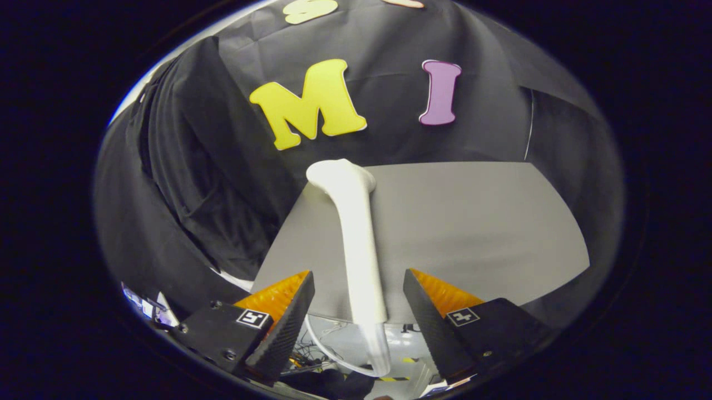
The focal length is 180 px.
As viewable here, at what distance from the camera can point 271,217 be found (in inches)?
11.55

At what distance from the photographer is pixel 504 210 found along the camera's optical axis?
0.213m

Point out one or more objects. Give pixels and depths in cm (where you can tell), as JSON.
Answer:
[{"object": "grey table", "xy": [473, 228], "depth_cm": 21.0}, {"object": "dark clothes", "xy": [183, 183]}, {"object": "garment steamer", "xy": [359, 239], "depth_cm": 18.6}]

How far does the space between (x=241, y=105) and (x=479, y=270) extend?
0.409 m

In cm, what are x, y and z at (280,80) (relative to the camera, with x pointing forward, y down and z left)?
(43.0, -49.1, 28.2)

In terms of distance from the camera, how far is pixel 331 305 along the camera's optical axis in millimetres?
170

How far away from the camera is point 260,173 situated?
0.254 metres

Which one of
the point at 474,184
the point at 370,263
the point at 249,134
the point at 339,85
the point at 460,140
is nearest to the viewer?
the point at 370,263

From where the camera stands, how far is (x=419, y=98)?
20.40 inches

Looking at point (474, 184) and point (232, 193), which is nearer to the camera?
point (232, 193)

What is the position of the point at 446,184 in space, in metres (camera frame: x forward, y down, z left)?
(0.294, -0.036, -0.153)

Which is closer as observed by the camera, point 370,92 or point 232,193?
point 232,193

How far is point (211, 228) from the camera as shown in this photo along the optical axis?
0.807 ft

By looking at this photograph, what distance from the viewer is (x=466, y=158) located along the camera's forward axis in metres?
0.684

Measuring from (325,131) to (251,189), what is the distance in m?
0.445

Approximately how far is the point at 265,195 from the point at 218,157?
0.114m

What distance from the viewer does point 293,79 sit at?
0.443m

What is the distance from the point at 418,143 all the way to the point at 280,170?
56.3 centimetres
